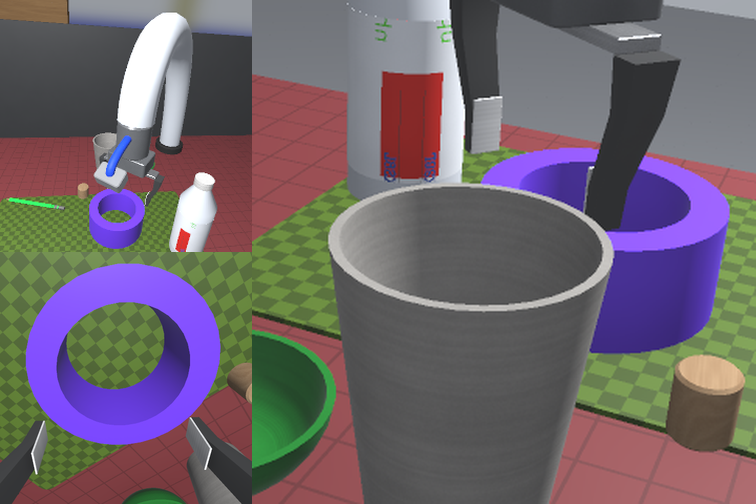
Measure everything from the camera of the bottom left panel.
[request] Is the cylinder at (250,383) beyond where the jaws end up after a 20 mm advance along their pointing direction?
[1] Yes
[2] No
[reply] [1]
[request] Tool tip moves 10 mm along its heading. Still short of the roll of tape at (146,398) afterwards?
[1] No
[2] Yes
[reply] [2]
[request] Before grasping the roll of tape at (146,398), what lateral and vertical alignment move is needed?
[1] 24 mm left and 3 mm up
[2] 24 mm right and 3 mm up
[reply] [2]
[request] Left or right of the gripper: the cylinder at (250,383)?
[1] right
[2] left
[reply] [1]
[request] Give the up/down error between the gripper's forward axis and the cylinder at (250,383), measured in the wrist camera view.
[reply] 13 mm up
